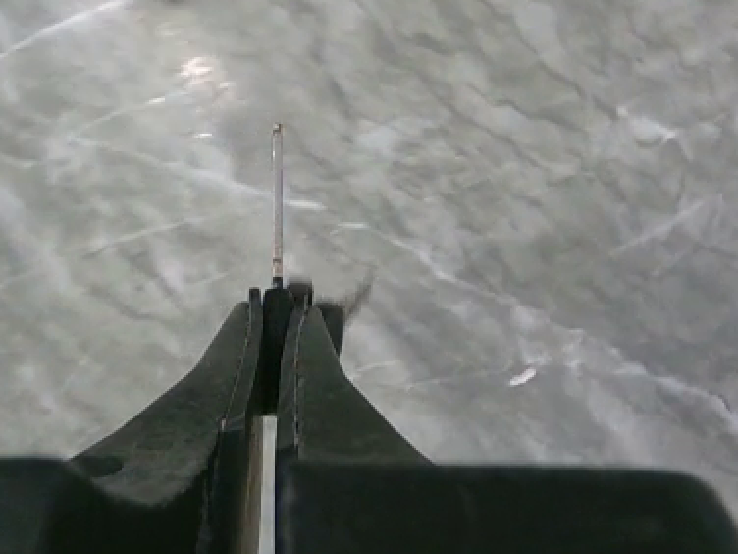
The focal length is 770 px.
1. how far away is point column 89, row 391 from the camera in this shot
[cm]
28.6
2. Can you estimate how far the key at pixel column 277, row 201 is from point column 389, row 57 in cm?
5.8
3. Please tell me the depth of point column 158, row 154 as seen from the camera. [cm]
25.2
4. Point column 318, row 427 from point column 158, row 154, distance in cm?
18.7
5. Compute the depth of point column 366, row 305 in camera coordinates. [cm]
25.4
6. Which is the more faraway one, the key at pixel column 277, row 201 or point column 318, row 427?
key at pixel column 277, row 201
